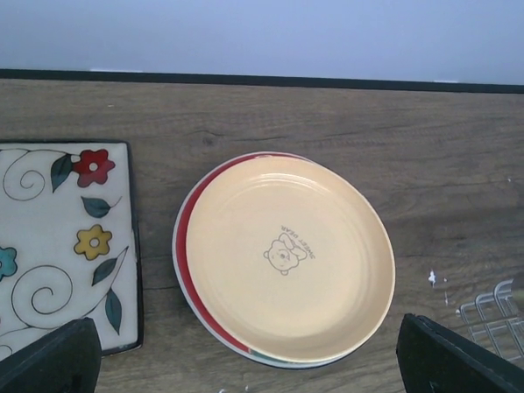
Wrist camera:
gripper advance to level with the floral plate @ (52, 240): 20.0 centimetres
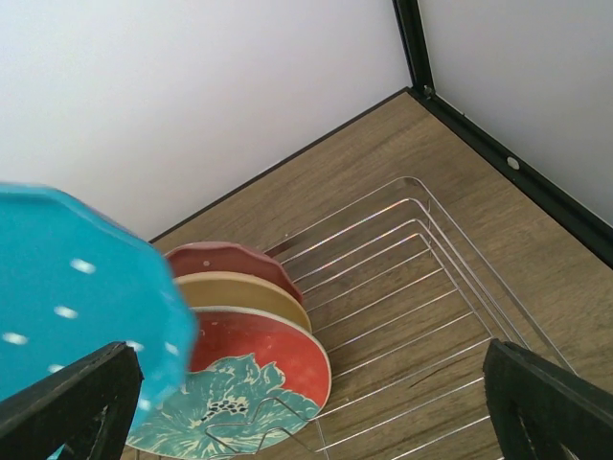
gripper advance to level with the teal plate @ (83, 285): 9.2 centimetres
